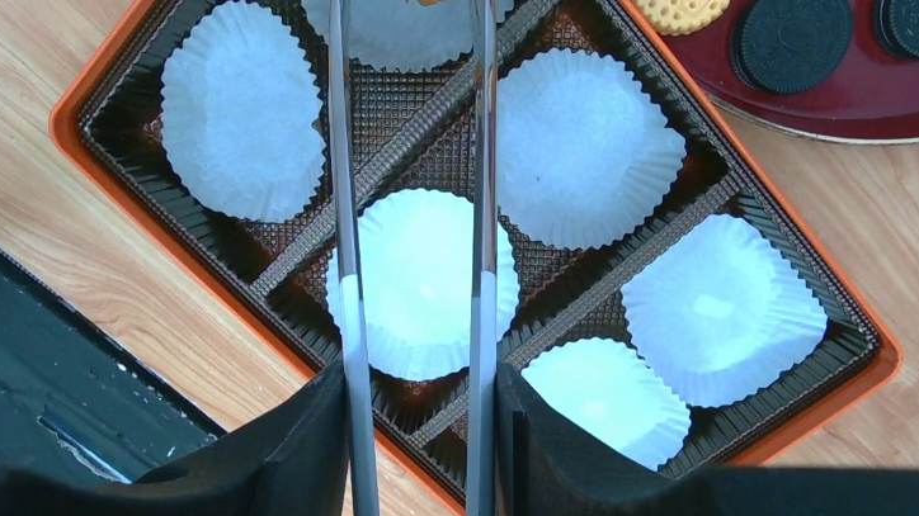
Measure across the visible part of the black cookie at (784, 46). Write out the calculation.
Physical size ≈ 4.7 cm
Edges: (731, 46), (848, 46)
Apparent size = 848 - 731 = 117 px
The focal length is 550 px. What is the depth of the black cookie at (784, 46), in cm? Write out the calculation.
Depth = focal length × physical size / apparent size = 550 × 4.7 / 117 = 22.1 cm
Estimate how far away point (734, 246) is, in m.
0.26
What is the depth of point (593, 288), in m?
0.24
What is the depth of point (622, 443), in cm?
29.1
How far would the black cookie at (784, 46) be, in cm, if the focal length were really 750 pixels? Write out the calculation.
Depth = focal length × physical size / apparent size = 750 × 4.7 / 117 = 30.1 cm
